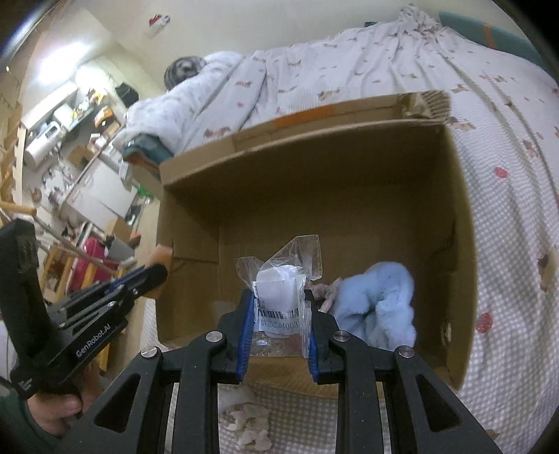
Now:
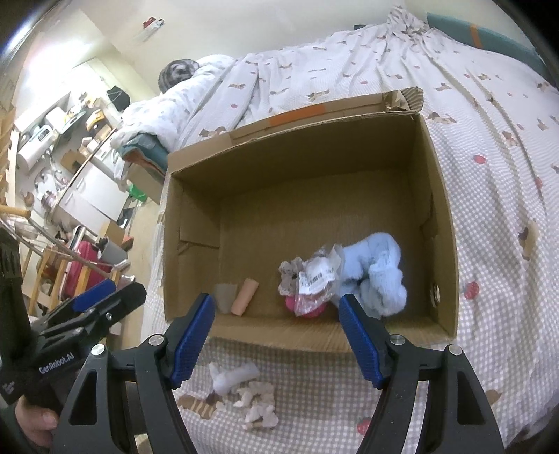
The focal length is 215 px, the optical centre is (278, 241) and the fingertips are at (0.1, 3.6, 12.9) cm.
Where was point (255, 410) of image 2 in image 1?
[248, 434]
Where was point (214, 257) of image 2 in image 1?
[212, 273]
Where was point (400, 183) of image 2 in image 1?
[415, 200]
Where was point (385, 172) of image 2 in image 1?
[399, 187]
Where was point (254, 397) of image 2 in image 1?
[247, 421]
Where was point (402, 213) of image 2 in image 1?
[416, 236]
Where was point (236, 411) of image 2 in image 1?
[230, 431]
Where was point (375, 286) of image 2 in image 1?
[382, 327]
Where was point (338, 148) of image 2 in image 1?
[348, 159]
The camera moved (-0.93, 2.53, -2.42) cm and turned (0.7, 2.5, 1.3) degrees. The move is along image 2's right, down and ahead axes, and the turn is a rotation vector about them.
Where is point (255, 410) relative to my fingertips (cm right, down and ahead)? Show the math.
In image 1: (248, 434)
Lens distortion: too large to triangulate
Estimated depth: about 17.8 cm
Right of the camera: about -2.4 cm
Down from the camera: about 18.0 cm
From the fingertips = (right, down, depth) - fingertips = (-2.4, 18.0, 17.8) - (0.1, 3.6, 12.9) = (-2.5, 14.4, 4.9) cm
Between the fingers? no
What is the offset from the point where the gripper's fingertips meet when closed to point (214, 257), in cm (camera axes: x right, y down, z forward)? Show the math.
In image 1: (212, 273)
Lens distortion: small
Without the rotation = (212, 273) rotated by (-0.7, -2.5, -1.3) degrees = (202, 278)
Shift in y = 278 - 257 = 21 px
Pixels from centre = 278 - 241 = 37 px
Depth = (focal length * move down - pixels from centre * move ahead) / shift = (215 * 2.53 - 37 * (-2.42)) / 21 = (543.95 - (-89.54)) / 21 = 633.49 / 21 = 30.2 cm
Right of the camera: about -9.2 cm
Down from the camera: about 2.3 cm
From the fingertips = (right, down, depth) - fingertips = (-9.2, 2.3, 30.2) - (0.1, 3.6, 12.9) = (-9.3, -1.3, 17.3) cm
Between the fingers? no
